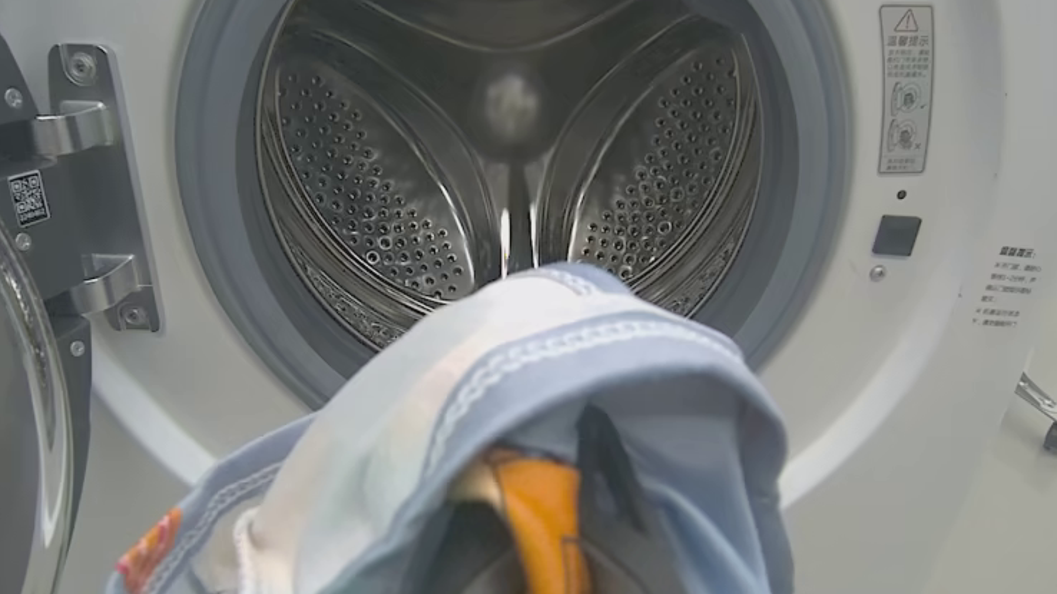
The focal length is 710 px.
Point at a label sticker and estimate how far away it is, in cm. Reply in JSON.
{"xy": [904, 19], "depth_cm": 31.6}
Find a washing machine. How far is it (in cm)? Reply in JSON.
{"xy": [133, 83], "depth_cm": 31.0}
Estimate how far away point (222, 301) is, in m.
0.358
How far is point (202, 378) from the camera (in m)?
0.378
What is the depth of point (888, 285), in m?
0.376
